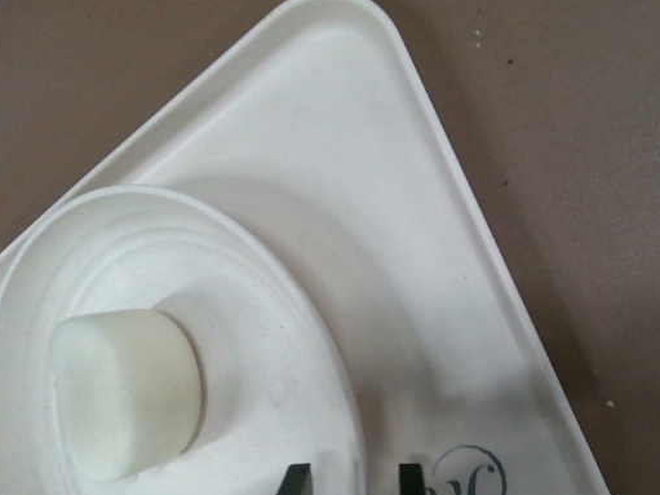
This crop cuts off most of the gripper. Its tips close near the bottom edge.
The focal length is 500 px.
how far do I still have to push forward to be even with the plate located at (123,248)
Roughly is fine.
about 4 centimetres
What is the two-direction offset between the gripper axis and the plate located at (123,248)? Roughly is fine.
left 9 centimetres / up 8 centimetres
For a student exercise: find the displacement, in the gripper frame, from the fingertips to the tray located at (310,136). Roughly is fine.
left 2 centimetres / up 12 centimetres / forward 2 centimetres
